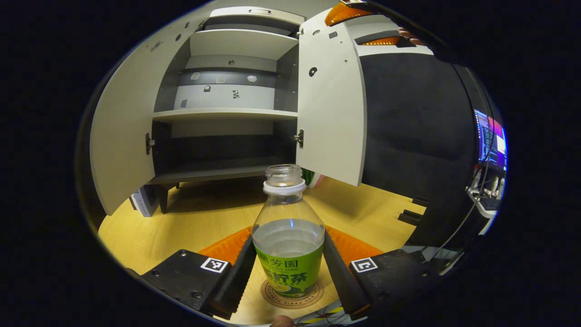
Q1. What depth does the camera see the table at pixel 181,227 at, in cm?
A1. 28.4 cm.

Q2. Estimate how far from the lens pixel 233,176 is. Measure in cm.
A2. 38.9 cm.

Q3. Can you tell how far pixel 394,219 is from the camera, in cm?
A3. 35.8 cm.

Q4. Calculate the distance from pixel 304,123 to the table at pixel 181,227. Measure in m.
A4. 0.507 m.

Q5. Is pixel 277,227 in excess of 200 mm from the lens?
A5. No.

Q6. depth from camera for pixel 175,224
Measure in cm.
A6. 28.9 cm.

